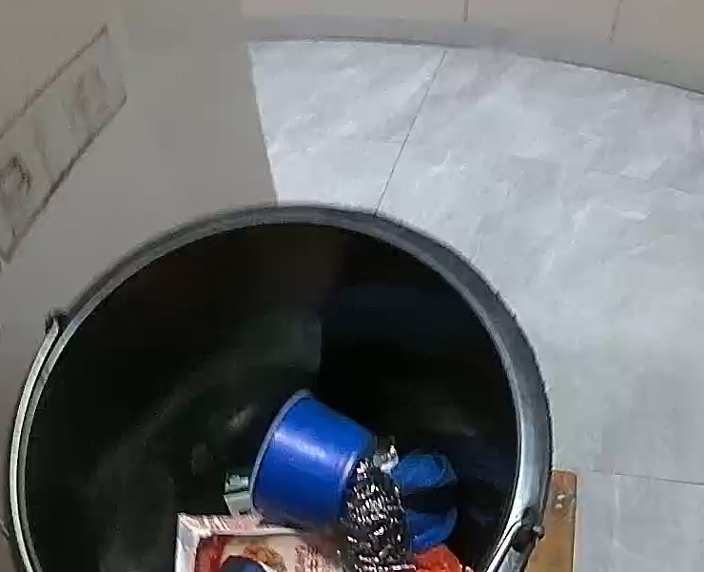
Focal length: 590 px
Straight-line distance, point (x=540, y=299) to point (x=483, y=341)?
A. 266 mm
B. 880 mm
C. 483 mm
B
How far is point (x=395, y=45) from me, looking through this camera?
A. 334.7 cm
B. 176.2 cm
B
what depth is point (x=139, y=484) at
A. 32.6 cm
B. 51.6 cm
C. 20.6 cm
A
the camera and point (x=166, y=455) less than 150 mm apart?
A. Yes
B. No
B
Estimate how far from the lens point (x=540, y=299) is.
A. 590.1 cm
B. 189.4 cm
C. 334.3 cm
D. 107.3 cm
D
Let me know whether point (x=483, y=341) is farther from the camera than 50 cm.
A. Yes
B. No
B
